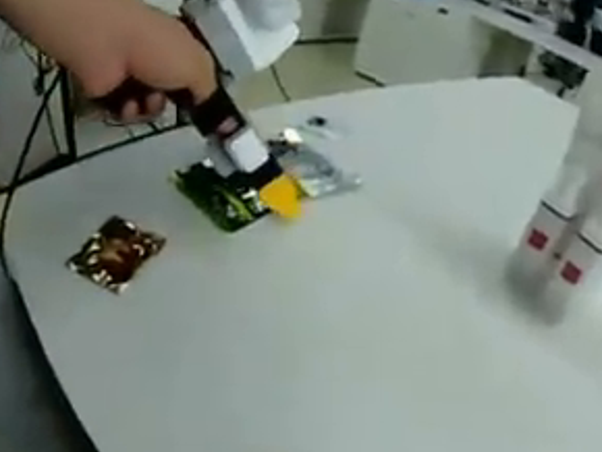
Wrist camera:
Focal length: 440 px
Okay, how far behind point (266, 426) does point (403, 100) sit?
approximately 44 cm
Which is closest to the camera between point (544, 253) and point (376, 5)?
point (544, 253)
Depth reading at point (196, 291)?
approximately 30 cm
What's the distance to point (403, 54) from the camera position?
approximately 278 cm
